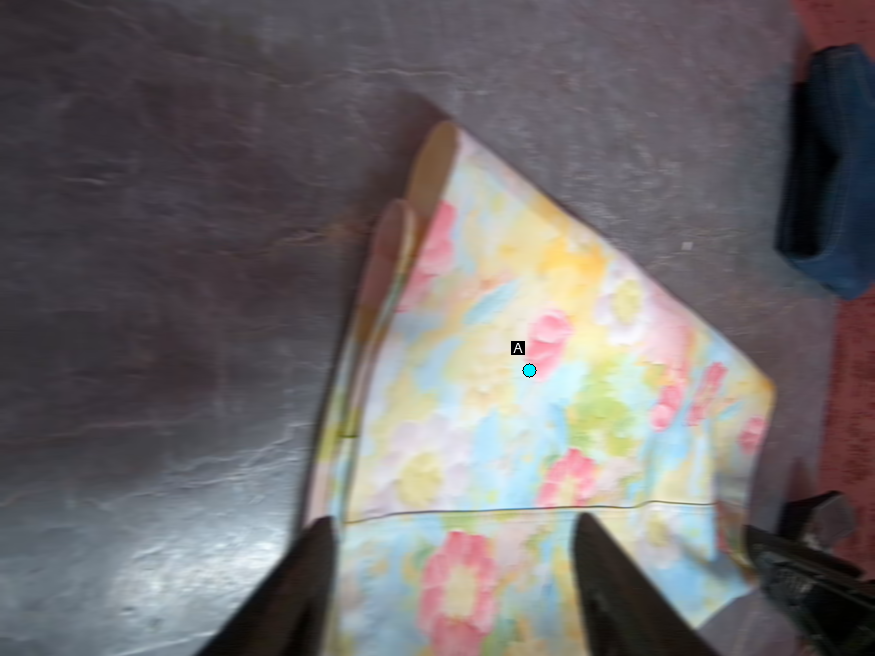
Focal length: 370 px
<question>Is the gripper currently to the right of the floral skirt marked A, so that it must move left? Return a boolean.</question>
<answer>false</answer>
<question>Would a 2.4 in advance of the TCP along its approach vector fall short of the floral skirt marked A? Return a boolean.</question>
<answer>true</answer>
